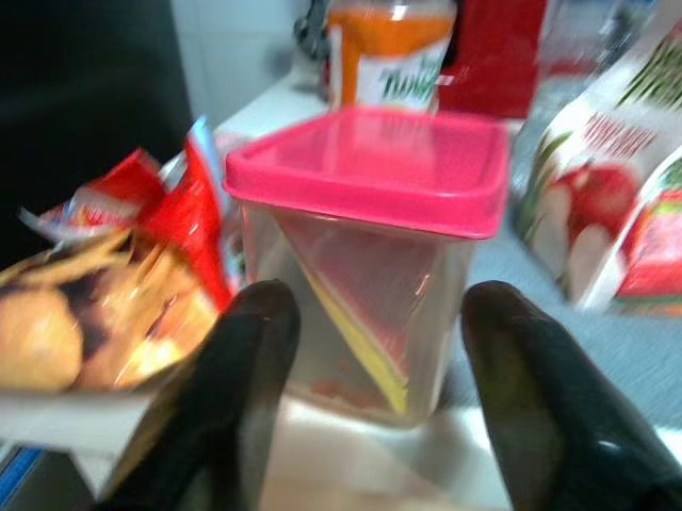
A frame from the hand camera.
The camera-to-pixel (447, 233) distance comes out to 9.5cm.
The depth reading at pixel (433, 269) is 10.3cm.
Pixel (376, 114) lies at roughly 19.1cm from the camera.
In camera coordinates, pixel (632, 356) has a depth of 15.5cm.
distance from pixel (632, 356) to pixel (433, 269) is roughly 10.3cm
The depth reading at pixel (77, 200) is 17.0cm.
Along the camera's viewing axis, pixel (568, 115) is 19.5cm out.
